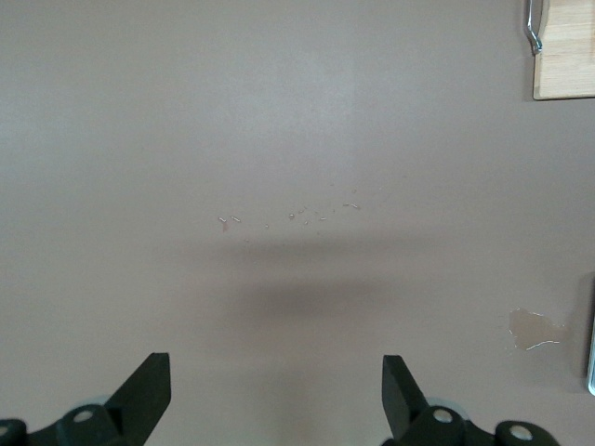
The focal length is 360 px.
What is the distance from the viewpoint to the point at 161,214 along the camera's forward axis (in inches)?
21.96

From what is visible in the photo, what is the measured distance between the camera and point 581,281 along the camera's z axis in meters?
0.552

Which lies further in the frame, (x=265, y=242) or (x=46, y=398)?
(x=46, y=398)

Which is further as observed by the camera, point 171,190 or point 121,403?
point 171,190

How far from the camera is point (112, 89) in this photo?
52.5 centimetres

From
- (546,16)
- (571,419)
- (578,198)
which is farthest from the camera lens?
(571,419)

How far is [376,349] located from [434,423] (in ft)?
1.684

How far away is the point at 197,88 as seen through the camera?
1.707 feet

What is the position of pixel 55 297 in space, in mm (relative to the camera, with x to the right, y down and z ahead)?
(-406, 117, 591)

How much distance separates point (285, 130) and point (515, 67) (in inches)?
13.11

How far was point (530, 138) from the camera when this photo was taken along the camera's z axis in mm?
516

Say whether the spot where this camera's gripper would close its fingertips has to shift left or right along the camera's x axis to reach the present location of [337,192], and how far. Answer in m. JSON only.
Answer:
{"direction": "right", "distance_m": 0.067}

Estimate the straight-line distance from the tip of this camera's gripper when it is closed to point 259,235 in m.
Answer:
0.400

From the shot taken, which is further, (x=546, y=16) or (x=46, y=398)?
(x=46, y=398)

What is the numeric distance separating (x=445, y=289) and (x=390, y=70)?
1.115 ft

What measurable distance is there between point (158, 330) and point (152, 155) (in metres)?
0.284

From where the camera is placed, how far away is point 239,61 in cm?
51.1

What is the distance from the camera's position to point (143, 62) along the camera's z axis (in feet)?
1.694

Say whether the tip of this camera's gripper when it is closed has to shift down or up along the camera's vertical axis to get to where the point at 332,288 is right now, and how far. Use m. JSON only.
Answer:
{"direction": "down", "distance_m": 0.035}

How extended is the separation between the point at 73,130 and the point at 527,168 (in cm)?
67.7

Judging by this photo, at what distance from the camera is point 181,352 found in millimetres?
599

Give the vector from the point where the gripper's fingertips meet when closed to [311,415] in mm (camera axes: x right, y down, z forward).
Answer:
(30, 260, 446)

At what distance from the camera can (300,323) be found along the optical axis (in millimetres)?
582

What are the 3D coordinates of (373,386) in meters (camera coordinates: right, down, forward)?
(0.121, 0.265, 0.597)

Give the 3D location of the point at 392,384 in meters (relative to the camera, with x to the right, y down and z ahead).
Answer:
(0.035, 0.060, 0.136)

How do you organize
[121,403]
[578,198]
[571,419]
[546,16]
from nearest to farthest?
1. [121,403]
2. [546,16]
3. [578,198]
4. [571,419]

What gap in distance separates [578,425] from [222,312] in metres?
0.617
